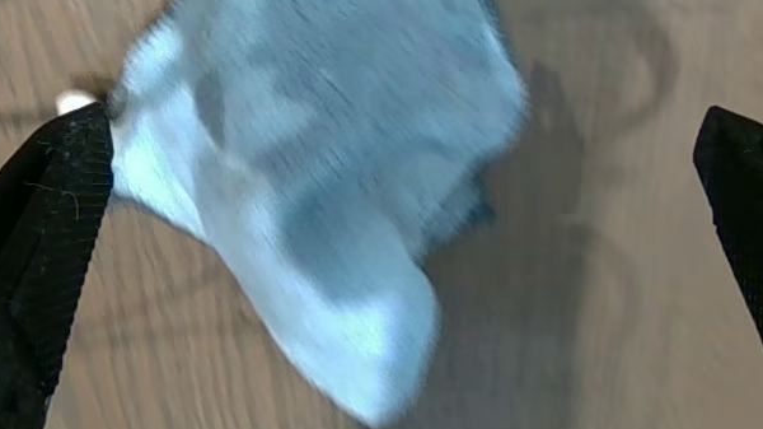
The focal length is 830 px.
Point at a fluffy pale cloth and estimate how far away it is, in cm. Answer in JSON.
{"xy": [317, 101], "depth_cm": 20.6}
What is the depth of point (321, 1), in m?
0.21
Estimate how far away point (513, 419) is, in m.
0.36
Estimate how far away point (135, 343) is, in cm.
33.4
